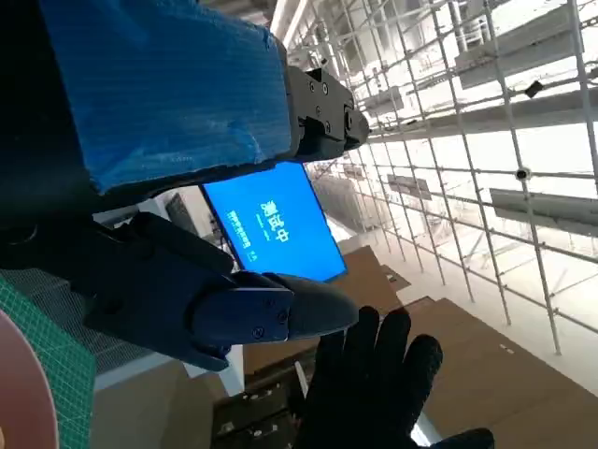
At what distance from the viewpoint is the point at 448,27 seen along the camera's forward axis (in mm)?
3033

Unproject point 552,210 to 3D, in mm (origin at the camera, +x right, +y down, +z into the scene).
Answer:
(1969, -130, 2804)

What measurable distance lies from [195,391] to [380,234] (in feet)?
11.797

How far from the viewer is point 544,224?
114.41 inches

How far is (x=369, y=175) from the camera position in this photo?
540.9 cm

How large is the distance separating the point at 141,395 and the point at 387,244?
414.8 centimetres

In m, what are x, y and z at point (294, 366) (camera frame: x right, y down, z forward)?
(-0.028, 1.272, 3.342)

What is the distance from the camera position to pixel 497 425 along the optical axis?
210.8 cm

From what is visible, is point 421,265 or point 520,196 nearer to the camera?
point 520,196

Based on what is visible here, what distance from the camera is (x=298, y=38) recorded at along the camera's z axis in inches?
199.80

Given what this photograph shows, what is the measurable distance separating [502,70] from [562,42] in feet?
1.580

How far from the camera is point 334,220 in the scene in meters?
5.699

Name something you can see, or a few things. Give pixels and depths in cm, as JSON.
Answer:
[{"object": "blue screen", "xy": [276, 225], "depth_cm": 124.0}]

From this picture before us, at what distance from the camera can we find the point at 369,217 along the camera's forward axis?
564.7 cm

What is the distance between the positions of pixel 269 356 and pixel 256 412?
0.584 metres

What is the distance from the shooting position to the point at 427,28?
331.3 centimetres

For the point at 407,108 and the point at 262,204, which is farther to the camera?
the point at 407,108

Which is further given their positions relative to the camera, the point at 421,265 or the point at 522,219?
the point at 421,265
